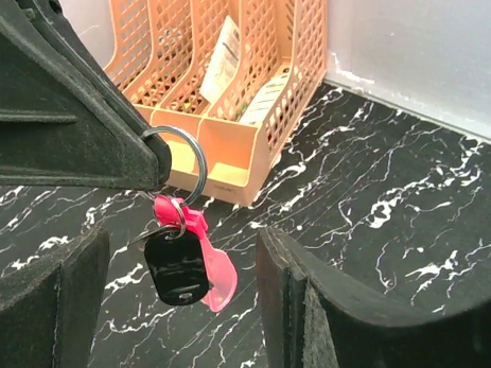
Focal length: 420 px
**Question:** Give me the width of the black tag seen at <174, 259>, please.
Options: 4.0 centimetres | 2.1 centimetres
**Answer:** 2.1 centimetres

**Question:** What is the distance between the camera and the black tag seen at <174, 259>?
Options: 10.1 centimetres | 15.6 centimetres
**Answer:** 15.6 centimetres

